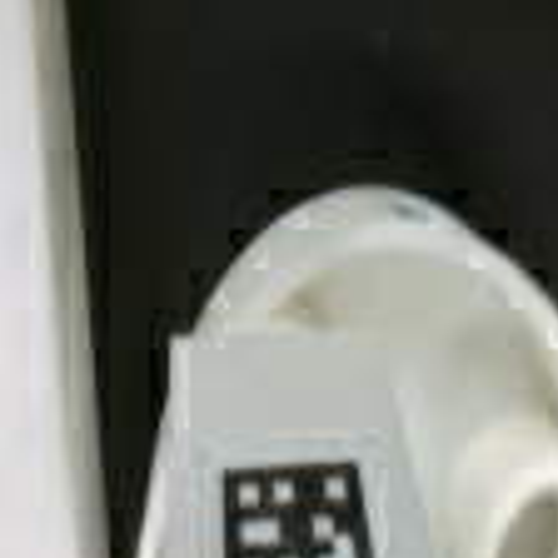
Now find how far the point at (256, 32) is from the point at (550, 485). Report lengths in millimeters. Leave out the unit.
83
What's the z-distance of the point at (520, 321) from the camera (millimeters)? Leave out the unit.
168
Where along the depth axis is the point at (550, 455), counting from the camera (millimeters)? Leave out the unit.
167
